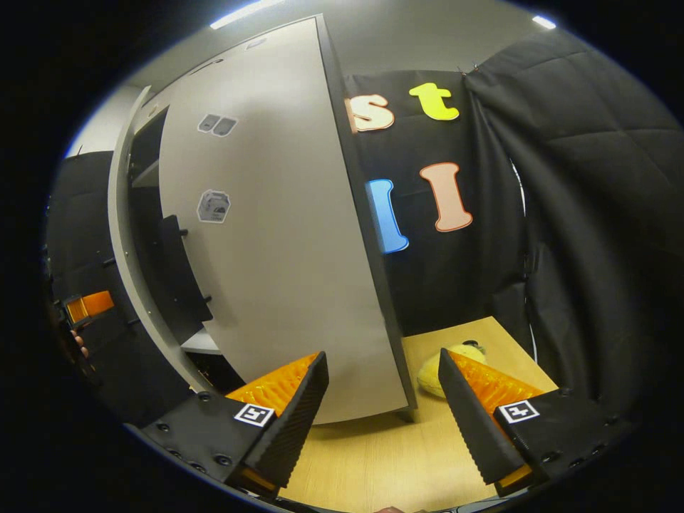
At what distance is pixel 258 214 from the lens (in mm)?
239

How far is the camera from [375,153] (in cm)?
77.5

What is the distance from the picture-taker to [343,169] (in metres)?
0.23

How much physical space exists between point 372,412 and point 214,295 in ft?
1.14

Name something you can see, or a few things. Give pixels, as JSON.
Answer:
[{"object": "light wooden tabletop", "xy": [387, 455]}]

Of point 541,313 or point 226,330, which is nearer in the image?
point 226,330

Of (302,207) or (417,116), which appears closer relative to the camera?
(302,207)

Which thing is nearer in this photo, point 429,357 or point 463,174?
point 429,357

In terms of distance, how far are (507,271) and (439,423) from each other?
0.74 metres

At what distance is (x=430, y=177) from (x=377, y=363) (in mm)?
770

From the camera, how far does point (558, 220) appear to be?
19.46 inches

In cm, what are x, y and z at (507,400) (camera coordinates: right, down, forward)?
(6.9, 7.3, 6.1)

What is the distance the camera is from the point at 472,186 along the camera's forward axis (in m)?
0.78

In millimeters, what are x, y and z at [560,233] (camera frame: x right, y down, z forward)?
(720, -98, 497)

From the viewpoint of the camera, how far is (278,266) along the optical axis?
25.4 cm

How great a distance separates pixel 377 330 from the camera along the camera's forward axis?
280 millimetres

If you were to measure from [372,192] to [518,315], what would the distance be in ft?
2.77

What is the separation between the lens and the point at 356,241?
0.25 m
